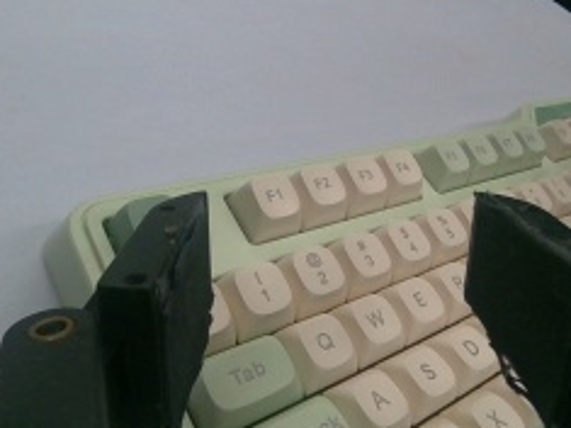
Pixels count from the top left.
Input: Range to the surface at (443, 346)?
Output: 14.9 centimeters
Input: please estimate depth for the keyboard at (404, 300)
Output: 15.4 centimeters
Input: How much distance separates the camera from the surface at (334, 18)?
Output: 35.7 centimeters
Input: Give an estimate of the distance between the surface at (484, 83) and the keyboard at (404, 300).
Output: 25.8 centimeters
Input: How far away from the viewer does the surface at (484, 83) sit?
Output: 36.2 centimeters
